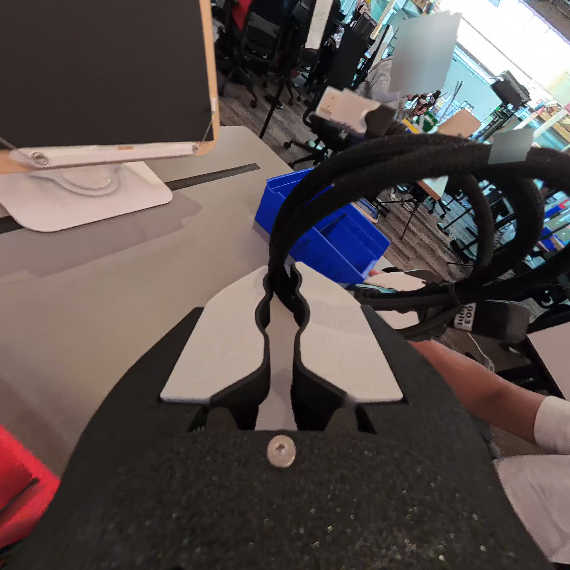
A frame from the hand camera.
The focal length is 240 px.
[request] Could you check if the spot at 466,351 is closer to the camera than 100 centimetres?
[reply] No.
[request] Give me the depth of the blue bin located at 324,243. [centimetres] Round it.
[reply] 47 centimetres.
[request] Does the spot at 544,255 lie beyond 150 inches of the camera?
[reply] No.
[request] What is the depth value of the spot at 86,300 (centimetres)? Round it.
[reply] 31 centimetres.
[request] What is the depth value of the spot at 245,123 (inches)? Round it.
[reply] 92 inches.
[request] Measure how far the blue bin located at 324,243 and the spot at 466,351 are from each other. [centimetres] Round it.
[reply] 233 centimetres.
